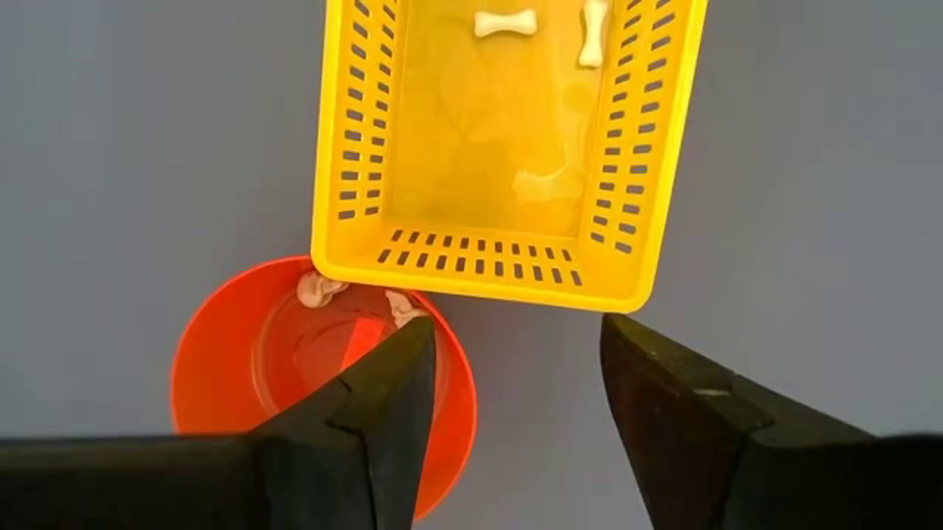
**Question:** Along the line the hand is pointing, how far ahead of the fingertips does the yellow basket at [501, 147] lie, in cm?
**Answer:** 11.2

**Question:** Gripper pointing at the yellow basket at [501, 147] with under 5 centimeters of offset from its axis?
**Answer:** Yes.

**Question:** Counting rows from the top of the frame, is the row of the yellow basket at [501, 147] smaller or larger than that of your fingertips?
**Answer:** Smaller.

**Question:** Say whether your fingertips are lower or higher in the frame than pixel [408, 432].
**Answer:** Higher.

